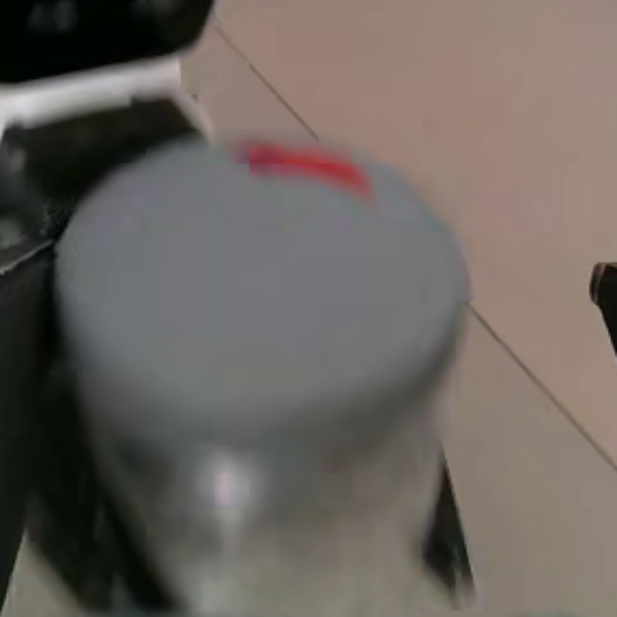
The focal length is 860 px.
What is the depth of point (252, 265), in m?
0.092
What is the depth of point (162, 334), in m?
0.084
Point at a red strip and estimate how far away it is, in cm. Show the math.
Pixel: (314, 164)
Edge pixels: (242, 150), (368, 179)
Apparent size = sqrt((368 - 242)^2 + (179 - 150)^2) = 129 px
Real size: about 1.7 cm
Distance = focal length * real size / apparent size = 860 * 1.7 / 129 = 11.3 cm
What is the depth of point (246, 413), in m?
0.078
